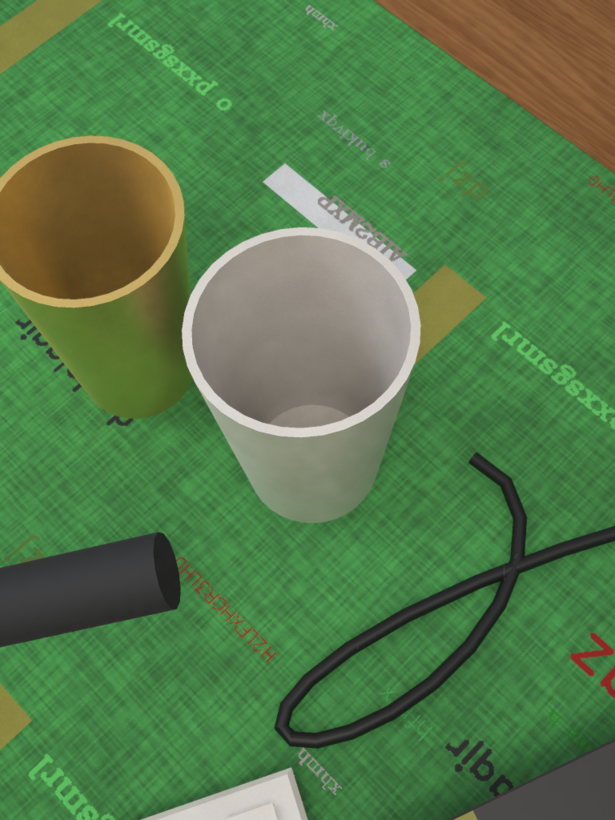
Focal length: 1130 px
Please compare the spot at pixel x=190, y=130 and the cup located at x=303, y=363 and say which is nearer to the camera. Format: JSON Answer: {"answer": "cup located at x=303, y=363"}
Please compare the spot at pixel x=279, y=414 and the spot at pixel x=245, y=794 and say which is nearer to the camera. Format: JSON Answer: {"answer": "spot at pixel x=245, y=794"}
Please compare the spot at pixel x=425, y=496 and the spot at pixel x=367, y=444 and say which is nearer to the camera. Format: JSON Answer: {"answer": "spot at pixel x=367, y=444"}
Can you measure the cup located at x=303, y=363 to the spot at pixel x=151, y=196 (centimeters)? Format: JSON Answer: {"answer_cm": 8.4}
